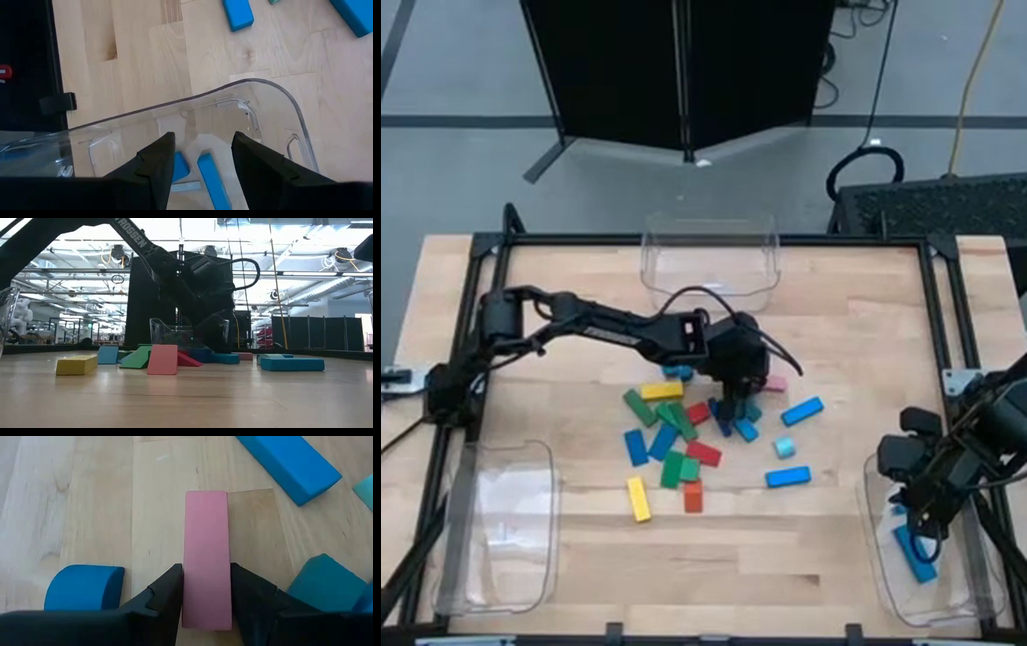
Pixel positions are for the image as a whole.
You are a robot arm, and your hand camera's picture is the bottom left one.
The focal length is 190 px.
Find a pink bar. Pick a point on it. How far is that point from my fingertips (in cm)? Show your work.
Where the fingertips would meet: pixel (205, 576), depth ≈ 11.0 cm
Pink bar: pixel (207, 553), depth ≈ 10.0 cm
Forward = object depth − fingertip depth = 10.0 − 11.0 = -1.0 cm
Right of the fingertips ≈ 0.0 cm
Down from the fingertips ≈ -1.3 cm
Total distance = √(forward² + right² + down²) = √((-1.0)² + 0.0² + (-1.3)²) = 1.6 cm
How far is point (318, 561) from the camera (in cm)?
8.9
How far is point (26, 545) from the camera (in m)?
0.115
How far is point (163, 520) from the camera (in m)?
0.113
